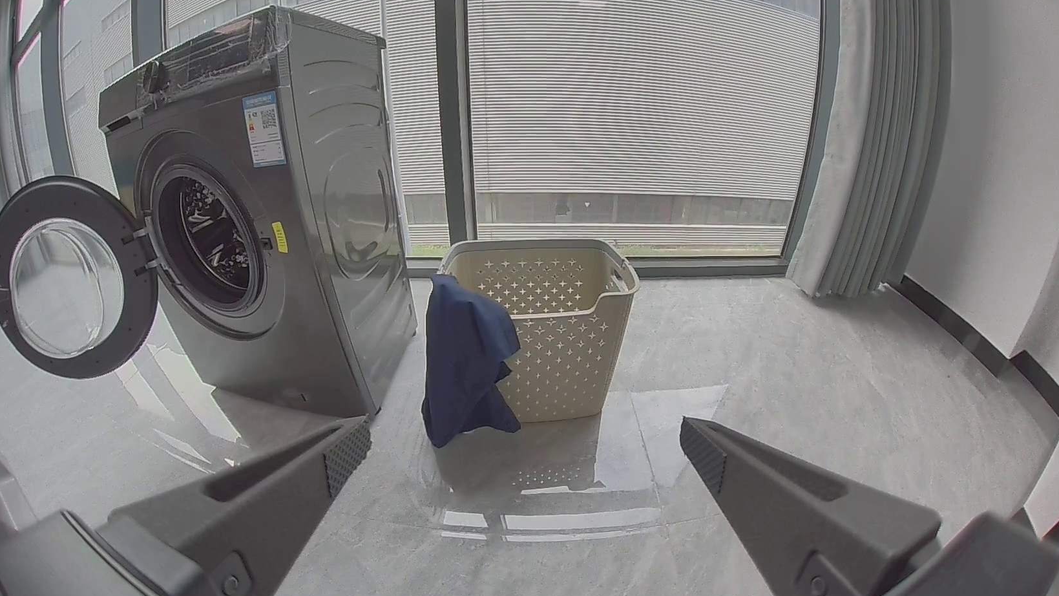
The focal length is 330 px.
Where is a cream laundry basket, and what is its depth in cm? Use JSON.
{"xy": [565, 292], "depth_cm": 84.1}
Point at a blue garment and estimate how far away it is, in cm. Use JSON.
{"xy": [470, 333], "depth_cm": 54.1}
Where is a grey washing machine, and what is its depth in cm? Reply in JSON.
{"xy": [251, 140], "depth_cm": 41.9}
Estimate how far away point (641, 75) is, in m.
1.079
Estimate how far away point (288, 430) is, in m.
0.653
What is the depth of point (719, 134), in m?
1.156
